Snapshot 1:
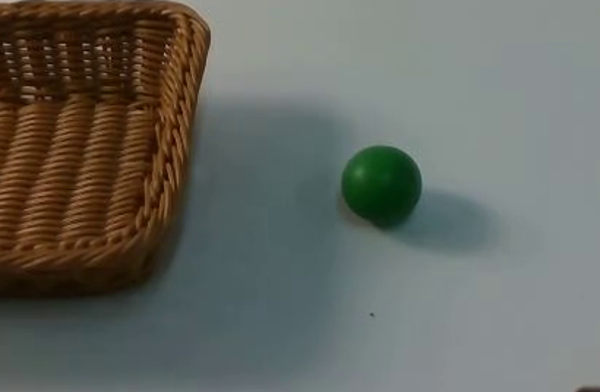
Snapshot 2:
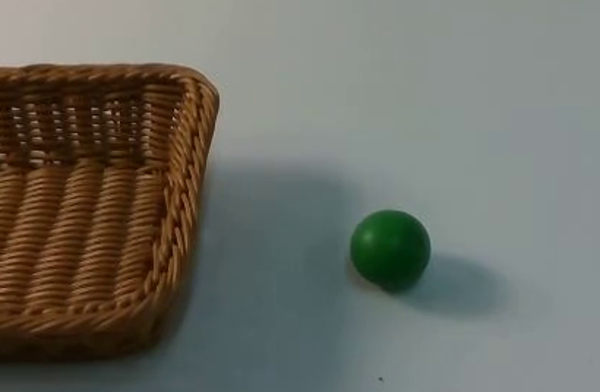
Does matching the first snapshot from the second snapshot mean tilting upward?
no

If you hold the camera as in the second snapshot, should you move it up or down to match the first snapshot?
down

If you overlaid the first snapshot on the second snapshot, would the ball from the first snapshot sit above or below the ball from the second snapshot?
above

